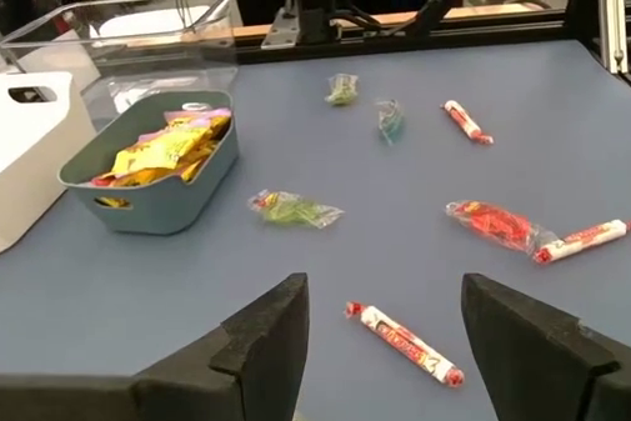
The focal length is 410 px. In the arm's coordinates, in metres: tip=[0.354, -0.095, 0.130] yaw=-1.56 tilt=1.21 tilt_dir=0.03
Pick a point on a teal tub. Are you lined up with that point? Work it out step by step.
Teal tub: at (160, 188)
Going straight down, the gripper lands: below the image
Error right in the image ≈ -0.156 m
Error up in the image ≈ 0.177 m
Image right, in the arm's axes = (cos(yaw), sin(yaw)) = (cos(-1.56), sin(-1.56)) = (0.011, -1.000)
Image up, in the arm's axes = (-sin(yaw), cos(yaw)) = (1.000, 0.011)
Move = error right × image right + error up × image up = -0.156 × (0.011, -1.000) + 0.177 × (1.000, 0.011) = (0.175, 0.158) m
Goal = tip + move = (0.354, -0.095) + (0.175, 0.158) = (0.529, 0.063) m
Length of the move = √(0.175² + 0.158²) = 0.236 m
Lined up (within 0.02 m)? 0.236 ≥ 0.02, so no
